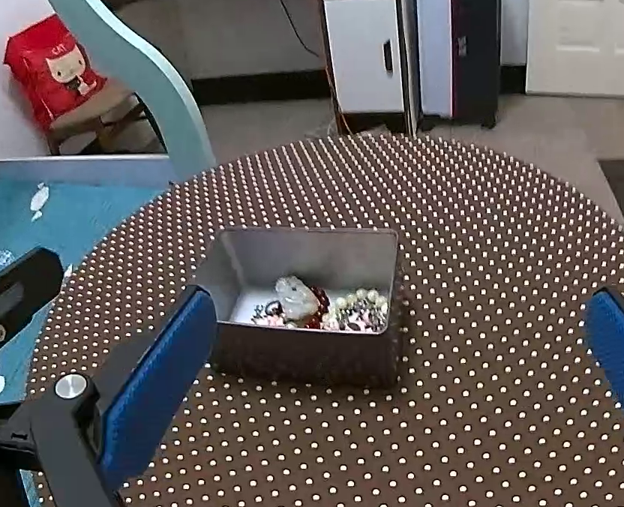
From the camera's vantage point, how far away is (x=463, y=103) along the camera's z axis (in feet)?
5.765

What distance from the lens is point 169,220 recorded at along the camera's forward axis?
19.97 inches

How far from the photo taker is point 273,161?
0.560m

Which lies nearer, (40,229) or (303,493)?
(303,493)

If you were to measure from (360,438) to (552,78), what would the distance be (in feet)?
7.053

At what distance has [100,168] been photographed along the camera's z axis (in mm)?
1080

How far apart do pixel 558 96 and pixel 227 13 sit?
1.778m

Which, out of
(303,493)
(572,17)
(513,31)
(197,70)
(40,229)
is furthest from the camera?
(197,70)

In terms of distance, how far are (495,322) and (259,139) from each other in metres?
1.902

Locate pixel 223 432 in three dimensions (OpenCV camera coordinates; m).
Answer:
(-0.066, 0.128, 0.310)

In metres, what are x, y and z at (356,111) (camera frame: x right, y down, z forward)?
(0.169, -0.553, 1.742)

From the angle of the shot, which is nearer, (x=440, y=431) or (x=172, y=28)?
(x=440, y=431)

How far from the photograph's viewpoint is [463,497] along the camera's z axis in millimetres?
243

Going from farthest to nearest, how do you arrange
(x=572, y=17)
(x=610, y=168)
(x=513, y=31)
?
(x=513, y=31)
(x=572, y=17)
(x=610, y=168)

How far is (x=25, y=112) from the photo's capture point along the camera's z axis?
5.357ft

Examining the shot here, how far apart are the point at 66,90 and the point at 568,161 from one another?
2.034m

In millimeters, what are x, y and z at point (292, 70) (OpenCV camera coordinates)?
(-126, -961, 2325)

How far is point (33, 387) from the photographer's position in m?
0.356

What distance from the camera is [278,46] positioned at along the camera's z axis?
2.248 metres

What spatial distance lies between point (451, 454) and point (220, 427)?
0.158m

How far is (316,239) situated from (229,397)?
5.45 inches

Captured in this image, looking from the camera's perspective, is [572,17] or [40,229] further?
[572,17]

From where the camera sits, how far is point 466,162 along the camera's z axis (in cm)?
48.7
